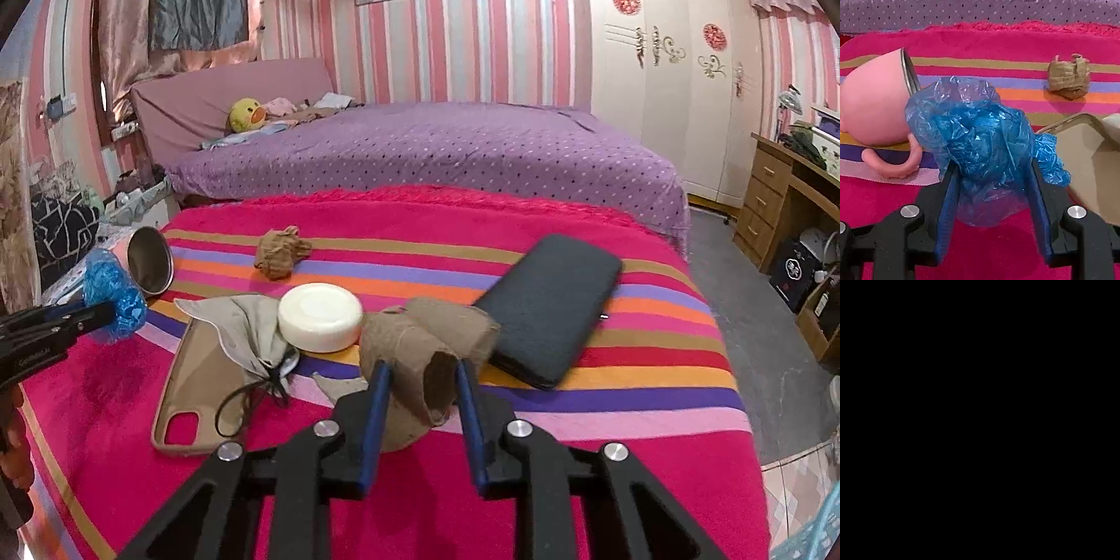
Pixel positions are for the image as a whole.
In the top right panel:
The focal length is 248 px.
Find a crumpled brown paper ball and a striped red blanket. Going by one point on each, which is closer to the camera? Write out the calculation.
Crumpled brown paper ball: pixel (1068, 77), depth ≈ 24.2 cm
Striped red blanket: pixel (992, 251), depth ≈ 14.0 cm
Depths: 14.0 < 24.2
Closer to the camera: striped red blanket
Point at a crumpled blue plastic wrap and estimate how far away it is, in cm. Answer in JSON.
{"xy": [976, 131], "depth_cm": 11.3}
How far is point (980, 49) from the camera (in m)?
0.32
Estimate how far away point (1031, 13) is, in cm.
86.4
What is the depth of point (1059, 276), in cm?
12.4
